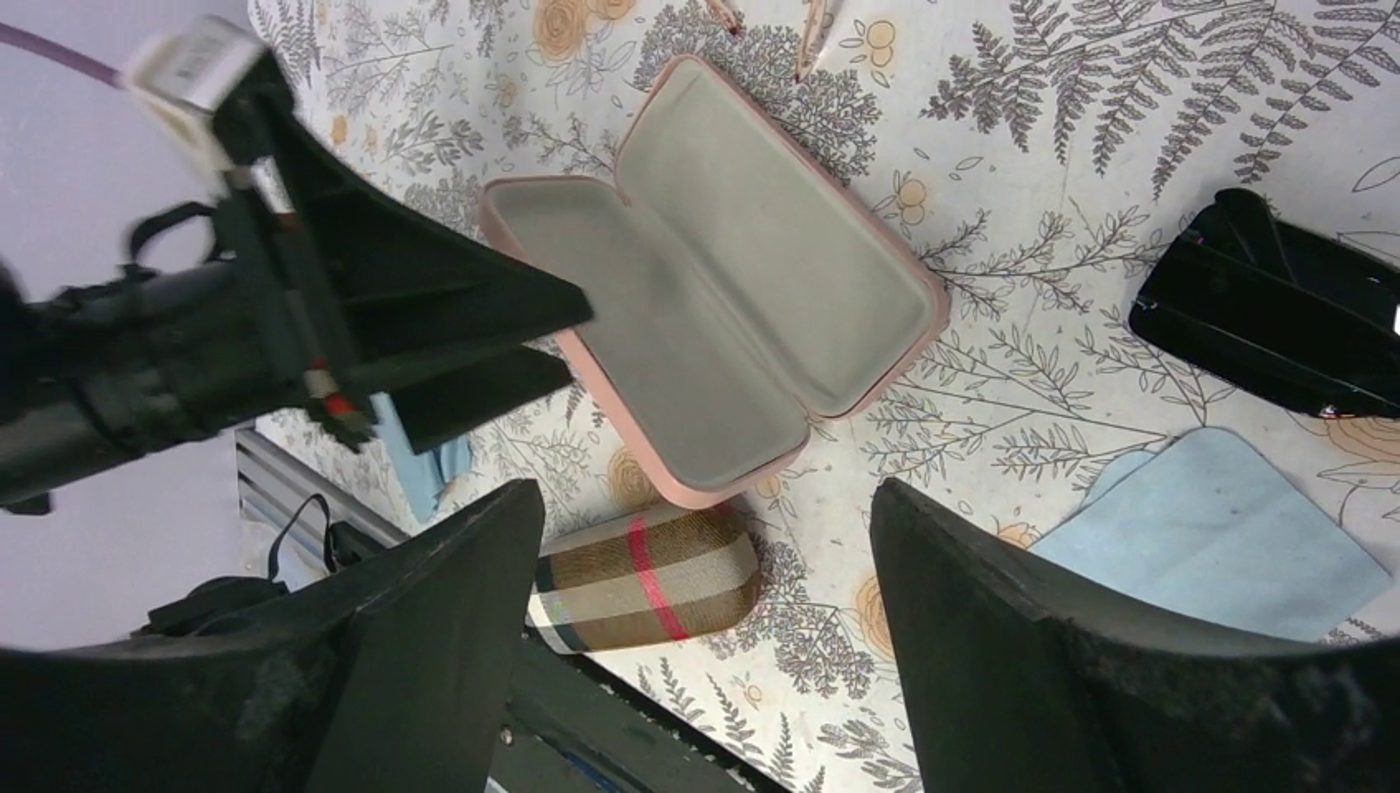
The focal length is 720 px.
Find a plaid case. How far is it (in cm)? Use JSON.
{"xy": [644, 579], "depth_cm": 31.7}
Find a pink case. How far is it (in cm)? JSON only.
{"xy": [697, 248], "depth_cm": 32.5}
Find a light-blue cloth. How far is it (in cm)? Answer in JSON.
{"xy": [1192, 532], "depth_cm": 22.2}
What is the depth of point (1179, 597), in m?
0.226
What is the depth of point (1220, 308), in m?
0.196
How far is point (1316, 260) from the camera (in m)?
0.189
